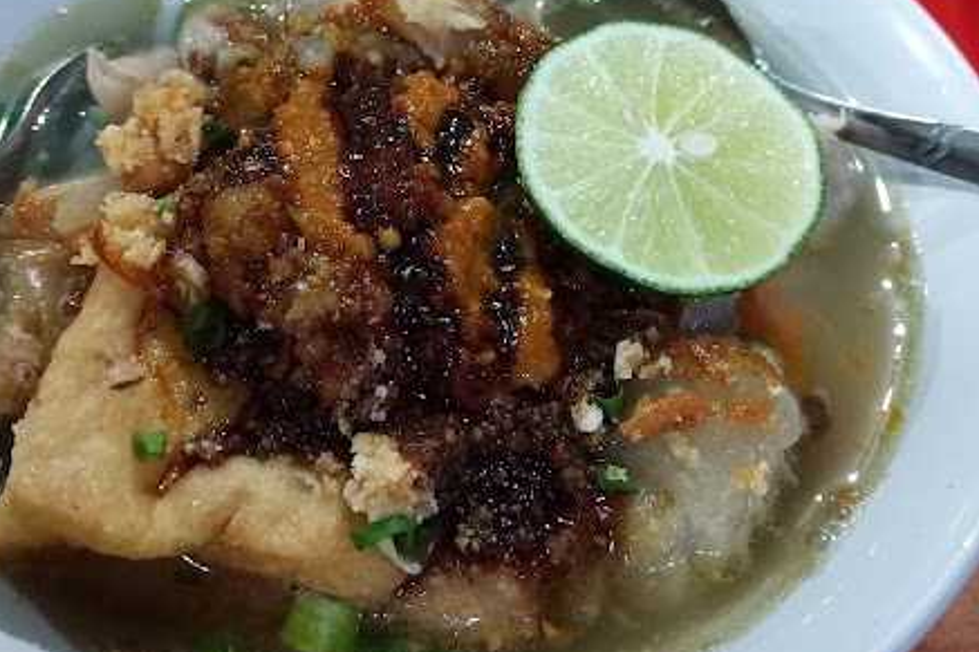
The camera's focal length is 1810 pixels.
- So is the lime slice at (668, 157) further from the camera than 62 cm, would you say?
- no
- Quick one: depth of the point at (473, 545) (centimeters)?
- Its depth is about 27.1 cm.
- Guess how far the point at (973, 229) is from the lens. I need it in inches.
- Somewhere near 11.7 in.
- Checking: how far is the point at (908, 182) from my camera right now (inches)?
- 12.2 in from the camera.
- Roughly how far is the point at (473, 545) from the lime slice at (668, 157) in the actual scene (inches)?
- Approximately 2.7 in.
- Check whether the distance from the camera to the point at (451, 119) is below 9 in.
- no
